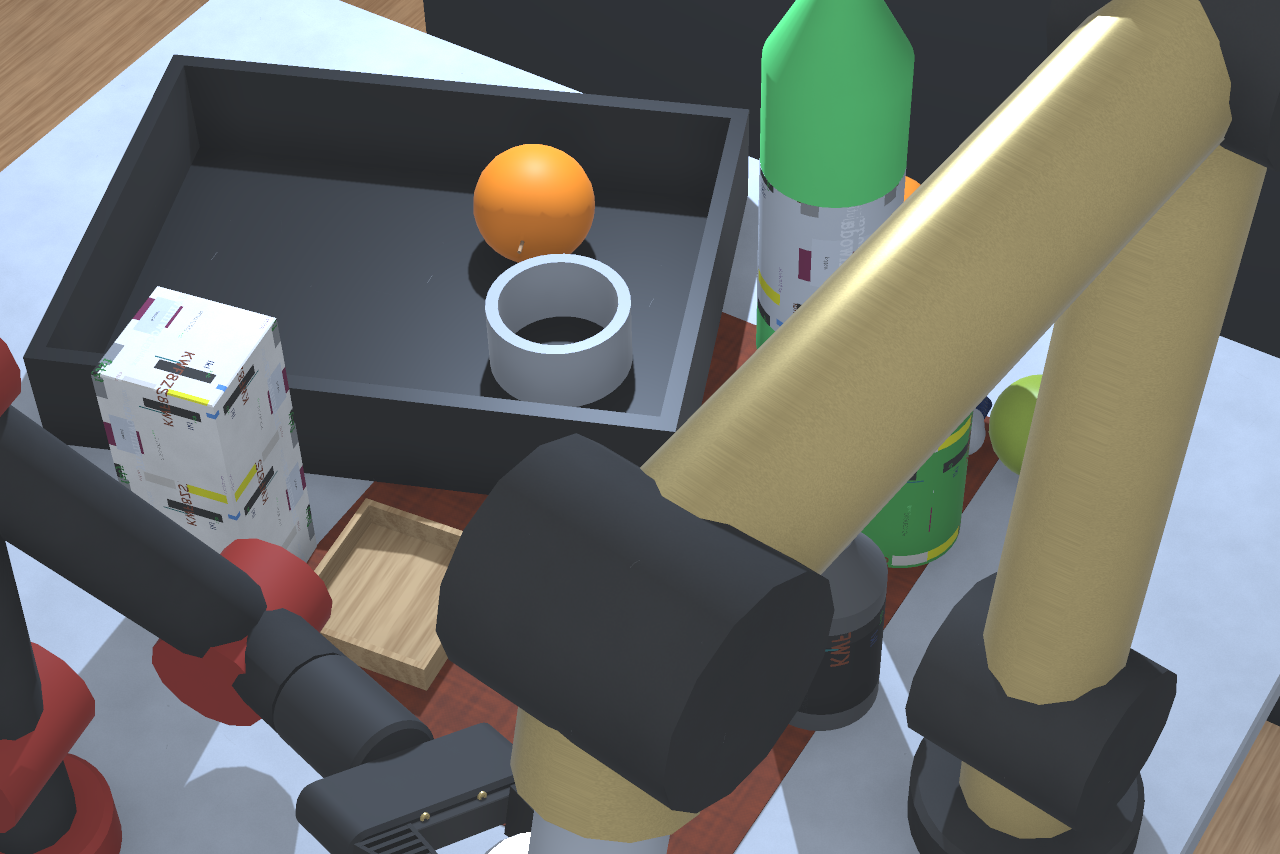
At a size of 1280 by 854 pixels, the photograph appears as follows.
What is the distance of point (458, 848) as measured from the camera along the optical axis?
4.308 ft

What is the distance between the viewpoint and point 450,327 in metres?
1.59

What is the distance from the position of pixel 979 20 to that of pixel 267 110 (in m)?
0.53

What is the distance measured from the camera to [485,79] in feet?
5.81

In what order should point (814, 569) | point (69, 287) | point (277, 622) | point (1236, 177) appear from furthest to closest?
point (69, 287) > point (277, 622) > point (1236, 177) > point (814, 569)

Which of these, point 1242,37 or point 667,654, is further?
point 1242,37

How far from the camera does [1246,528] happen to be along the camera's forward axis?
57.45 inches

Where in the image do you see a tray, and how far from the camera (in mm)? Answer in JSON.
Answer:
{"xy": [388, 591], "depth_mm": 1433}

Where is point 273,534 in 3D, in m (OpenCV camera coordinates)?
(-0.210, 0.062, 1.396)

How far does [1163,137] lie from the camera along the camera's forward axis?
924 mm

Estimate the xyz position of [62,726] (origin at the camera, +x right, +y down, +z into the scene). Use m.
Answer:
(-0.292, 0.152, 1.233)

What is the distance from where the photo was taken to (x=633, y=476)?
0.84 meters

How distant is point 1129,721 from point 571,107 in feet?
2.08

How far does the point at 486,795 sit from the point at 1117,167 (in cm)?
46.4

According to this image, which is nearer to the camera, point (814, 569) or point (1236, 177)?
point (814, 569)

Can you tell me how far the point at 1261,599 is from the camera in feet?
4.66

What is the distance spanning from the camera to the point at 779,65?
138.7cm

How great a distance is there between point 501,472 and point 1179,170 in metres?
0.62
